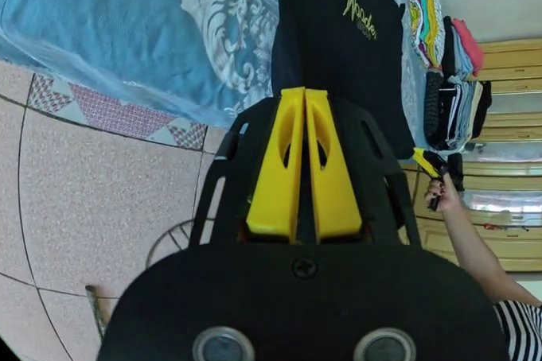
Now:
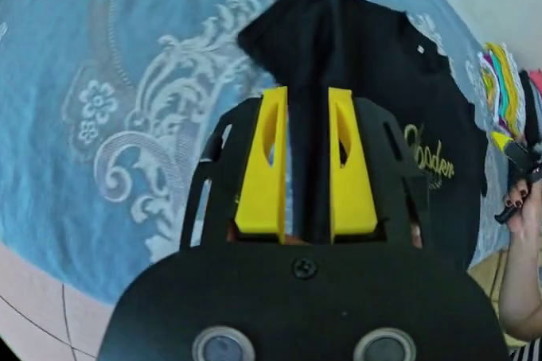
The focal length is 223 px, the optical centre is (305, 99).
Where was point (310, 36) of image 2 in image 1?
out of view
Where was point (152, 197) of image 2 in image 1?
out of view
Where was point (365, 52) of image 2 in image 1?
out of view
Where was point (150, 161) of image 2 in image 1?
out of view
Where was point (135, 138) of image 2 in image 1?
out of view
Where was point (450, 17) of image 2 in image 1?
out of view
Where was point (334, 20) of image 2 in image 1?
out of view
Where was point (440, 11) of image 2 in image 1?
out of view
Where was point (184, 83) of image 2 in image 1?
out of view
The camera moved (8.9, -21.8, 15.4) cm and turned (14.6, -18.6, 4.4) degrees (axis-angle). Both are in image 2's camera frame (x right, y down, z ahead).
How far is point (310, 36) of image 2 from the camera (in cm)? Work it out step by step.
Same point in image 1: out of view, so can't triangulate
Depth by eye ≈ 36.5 cm
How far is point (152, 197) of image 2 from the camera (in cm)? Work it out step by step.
Same point in image 1: out of view, so can't triangulate
Depth by eye ≈ 20.0 cm
